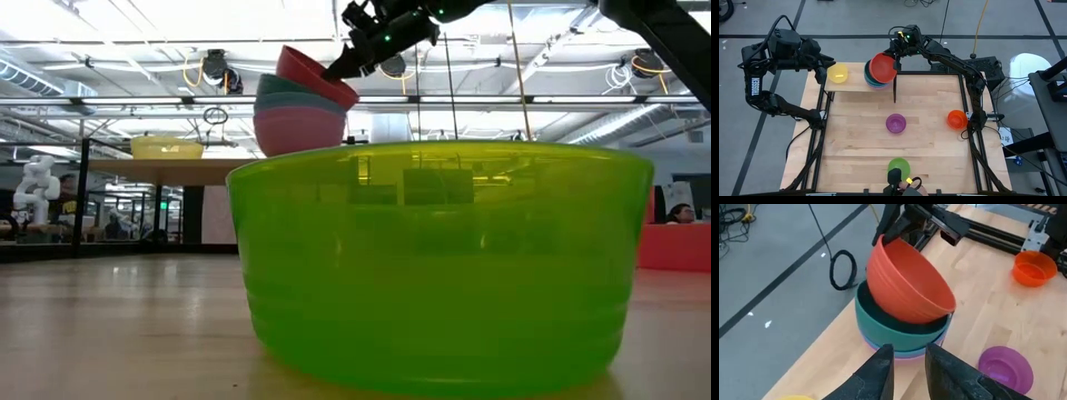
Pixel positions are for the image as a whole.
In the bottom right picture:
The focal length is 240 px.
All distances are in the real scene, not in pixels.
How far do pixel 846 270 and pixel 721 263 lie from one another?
1094mm

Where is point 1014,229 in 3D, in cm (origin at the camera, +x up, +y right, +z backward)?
(25.4, 42.7, -85.8)

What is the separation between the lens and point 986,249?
0.813m

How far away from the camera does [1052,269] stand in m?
0.716

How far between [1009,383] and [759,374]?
1.417 metres

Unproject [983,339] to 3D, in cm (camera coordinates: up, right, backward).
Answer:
(-9.6, 23.4, -61.9)

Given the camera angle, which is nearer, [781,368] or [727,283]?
[781,368]

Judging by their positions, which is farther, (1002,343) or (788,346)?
(788,346)

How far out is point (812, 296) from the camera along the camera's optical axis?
5.837 feet

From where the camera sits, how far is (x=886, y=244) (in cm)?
36.1

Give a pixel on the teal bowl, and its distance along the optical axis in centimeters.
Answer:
[896, 327], 35.5 centimeters

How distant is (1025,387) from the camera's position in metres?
0.520

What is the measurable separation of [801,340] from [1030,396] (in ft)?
4.508

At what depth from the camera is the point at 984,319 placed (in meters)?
0.654

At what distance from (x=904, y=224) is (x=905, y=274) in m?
0.089

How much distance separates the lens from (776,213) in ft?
7.917

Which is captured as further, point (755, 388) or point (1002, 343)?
point (755, 388)

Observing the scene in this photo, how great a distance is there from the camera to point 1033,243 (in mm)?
795
